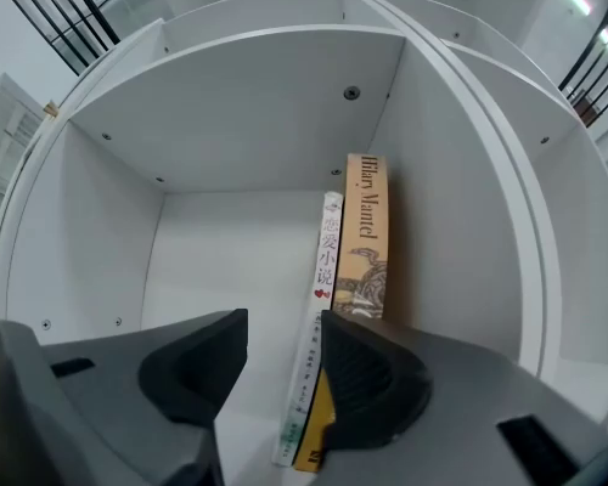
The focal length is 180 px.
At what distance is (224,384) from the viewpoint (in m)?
0.074

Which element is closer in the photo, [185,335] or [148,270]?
[185,335]

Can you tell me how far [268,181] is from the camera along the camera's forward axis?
0.952ft

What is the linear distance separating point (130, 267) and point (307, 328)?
1.103ft

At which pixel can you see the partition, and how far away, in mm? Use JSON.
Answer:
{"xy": [435, 212], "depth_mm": 97}

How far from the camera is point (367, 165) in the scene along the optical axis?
0.133m

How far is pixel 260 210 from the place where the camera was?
31.2 cm

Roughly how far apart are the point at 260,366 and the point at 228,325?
9.56 inches

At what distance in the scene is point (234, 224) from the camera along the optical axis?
0.309 m

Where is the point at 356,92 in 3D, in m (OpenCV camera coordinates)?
(0.052, -0.133, 0.133)

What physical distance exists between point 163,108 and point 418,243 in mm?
267

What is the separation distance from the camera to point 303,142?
0.664ft

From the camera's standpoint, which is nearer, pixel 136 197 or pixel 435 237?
pixel 435 237

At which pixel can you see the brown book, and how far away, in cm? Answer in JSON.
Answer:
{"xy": [366, 235], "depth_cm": 12.2}

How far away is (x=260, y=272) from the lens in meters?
0.292

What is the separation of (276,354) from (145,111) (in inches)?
14.71

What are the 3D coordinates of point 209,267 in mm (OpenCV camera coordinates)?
(-162, 47, 294)

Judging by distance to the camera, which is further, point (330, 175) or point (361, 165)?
point (330, 175)

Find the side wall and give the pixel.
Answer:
(97,235)

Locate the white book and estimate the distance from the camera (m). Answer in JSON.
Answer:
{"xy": [322, 271], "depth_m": 0.125}

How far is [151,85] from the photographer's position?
100 millimetres
